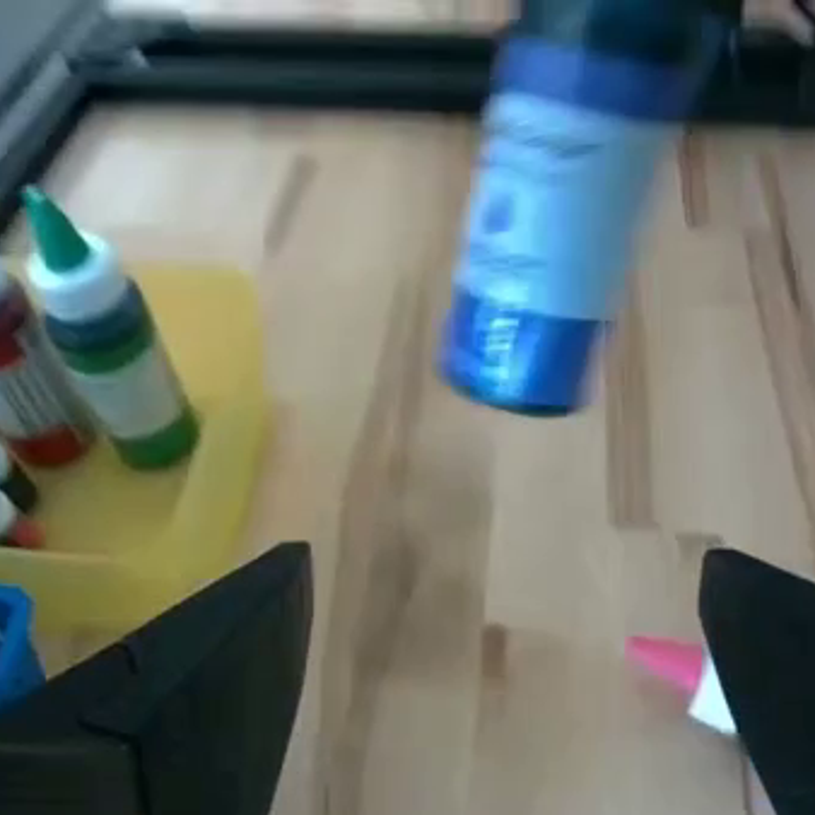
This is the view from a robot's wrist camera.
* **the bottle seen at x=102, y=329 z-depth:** 26.2 centimetres
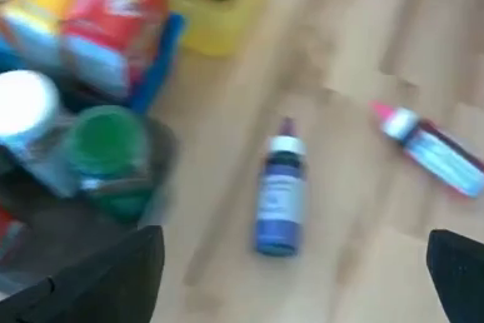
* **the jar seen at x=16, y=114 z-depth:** 23.6 centimetres
